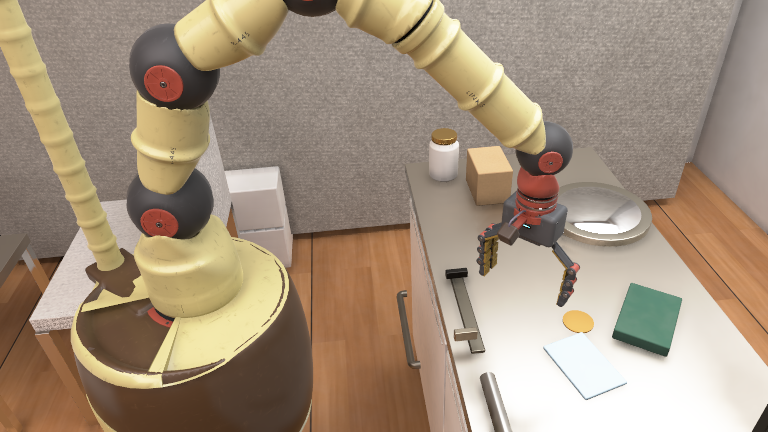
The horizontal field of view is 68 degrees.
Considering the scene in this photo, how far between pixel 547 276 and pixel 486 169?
0.324 meters

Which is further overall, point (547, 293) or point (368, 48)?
point (368, 48)

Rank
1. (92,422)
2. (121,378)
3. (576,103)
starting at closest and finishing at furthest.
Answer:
(121,378)
(92,422)
(576,103)

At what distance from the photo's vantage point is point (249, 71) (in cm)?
217.5

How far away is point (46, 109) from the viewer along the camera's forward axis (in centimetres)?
86.3

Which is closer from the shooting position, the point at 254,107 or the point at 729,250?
the point at 254,107

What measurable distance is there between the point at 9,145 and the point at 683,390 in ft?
8.001

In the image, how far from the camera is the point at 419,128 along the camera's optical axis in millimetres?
2389

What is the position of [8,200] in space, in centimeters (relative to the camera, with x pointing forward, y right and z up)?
(239.9, -158.0, 6.5)

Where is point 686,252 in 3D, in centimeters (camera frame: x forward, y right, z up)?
(249.5, 132.4, -16.0)

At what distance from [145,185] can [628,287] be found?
0.968 meters

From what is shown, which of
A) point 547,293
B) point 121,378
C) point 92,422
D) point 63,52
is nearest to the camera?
point 121,378

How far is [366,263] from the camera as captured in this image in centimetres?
253.4

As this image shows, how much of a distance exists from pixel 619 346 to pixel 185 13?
177.8 centimetres

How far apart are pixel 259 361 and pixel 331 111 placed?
5.026 feet

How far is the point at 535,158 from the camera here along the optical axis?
81.9 cm

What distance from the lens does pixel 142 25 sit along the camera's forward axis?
2.039 meters

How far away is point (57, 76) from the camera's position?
211.5cm

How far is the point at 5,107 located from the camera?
7.102 feet

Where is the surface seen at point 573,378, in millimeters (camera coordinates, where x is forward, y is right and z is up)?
(1023, 340, -292)

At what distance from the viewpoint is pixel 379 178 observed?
2515 mm

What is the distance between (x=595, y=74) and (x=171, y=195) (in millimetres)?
1972
